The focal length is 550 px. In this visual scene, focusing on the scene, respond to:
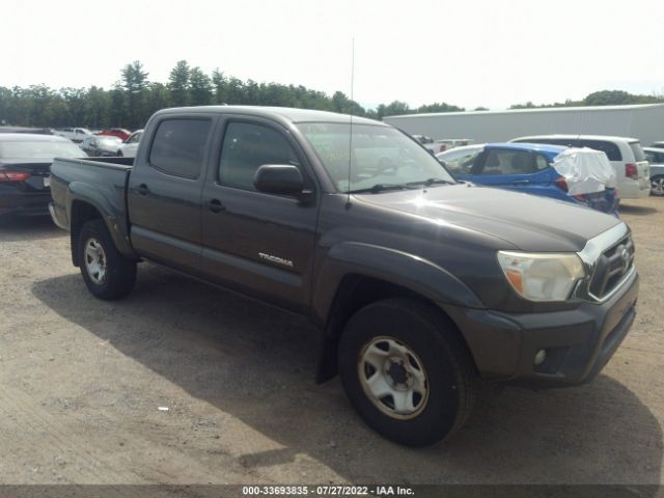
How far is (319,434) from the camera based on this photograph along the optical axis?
328 centimetres

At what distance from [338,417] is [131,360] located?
5.76ft

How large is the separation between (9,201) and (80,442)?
6451 millimetres

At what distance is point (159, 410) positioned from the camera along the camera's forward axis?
11.5ft

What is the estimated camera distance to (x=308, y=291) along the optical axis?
3.49 meters

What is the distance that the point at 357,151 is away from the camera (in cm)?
391

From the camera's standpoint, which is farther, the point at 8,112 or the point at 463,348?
the point at 8,112

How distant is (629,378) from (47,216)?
28.0 ft

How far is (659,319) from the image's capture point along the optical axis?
17.1ft

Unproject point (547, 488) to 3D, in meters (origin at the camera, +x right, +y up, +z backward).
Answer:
(1.11, -1.23, -2.84)

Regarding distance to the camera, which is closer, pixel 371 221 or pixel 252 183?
pixel 371 221

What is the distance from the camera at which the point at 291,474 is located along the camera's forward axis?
2.89m

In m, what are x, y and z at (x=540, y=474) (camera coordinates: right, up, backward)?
(1.11, -1.21, -2.95)

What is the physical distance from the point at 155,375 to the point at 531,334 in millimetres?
2652

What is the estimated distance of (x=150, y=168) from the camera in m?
4.80

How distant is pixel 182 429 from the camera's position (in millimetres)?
3309

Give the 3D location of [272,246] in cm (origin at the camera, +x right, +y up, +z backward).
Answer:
(-40, 2, -369)

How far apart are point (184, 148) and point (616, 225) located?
327 cm

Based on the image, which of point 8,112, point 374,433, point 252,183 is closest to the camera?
point 374,433

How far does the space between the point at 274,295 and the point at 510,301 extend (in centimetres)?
165

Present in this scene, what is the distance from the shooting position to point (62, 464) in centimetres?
295

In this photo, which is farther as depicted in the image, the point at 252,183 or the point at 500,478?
the point at 252,183

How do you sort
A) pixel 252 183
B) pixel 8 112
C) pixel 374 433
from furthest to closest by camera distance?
pixel 8 112 → pixel 252 183 → pixel 374 433
